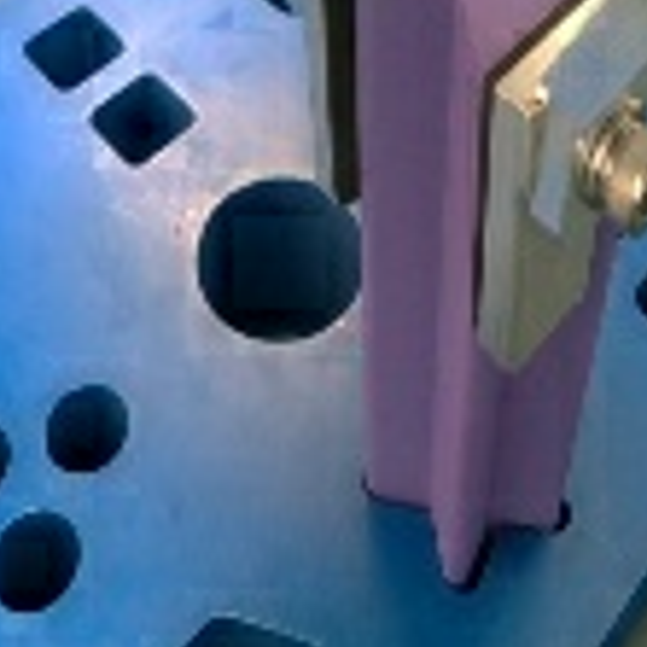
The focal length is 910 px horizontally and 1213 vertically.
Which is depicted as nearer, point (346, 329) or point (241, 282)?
point (346, 329)

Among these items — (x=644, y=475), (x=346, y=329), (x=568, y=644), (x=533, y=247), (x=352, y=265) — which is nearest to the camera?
(x=533, y=247)

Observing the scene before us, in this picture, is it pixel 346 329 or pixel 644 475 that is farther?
pixel 346 329

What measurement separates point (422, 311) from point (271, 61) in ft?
0.40

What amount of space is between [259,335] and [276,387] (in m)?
0.06

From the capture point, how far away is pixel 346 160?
156 mm

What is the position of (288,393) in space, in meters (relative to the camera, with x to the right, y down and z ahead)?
(-0.008, 0.012, 0.214)

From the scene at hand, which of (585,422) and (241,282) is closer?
(585,422)

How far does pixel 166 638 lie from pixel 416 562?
0.173 feet

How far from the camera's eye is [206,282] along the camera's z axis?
24.3cm

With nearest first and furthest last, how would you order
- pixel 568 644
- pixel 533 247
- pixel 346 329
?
pixel 533 247 < pixel 568 644 < pixel 346 329

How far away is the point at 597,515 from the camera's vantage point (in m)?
0.20

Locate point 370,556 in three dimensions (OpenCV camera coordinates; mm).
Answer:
(10, 37, 192)

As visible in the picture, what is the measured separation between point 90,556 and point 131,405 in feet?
0.10

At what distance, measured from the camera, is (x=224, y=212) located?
24.6cm

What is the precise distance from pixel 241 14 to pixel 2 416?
0.12 m

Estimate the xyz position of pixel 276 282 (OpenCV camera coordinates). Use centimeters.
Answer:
(-1.3, -0.9, 26.9)

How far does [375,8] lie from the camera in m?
0.14

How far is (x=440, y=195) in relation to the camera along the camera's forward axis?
150 millimetres

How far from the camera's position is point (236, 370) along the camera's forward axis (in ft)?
0.71

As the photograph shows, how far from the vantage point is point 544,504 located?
0.614ft

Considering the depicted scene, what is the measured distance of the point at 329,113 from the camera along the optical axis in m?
0.15

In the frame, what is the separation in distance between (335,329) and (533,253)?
100mm
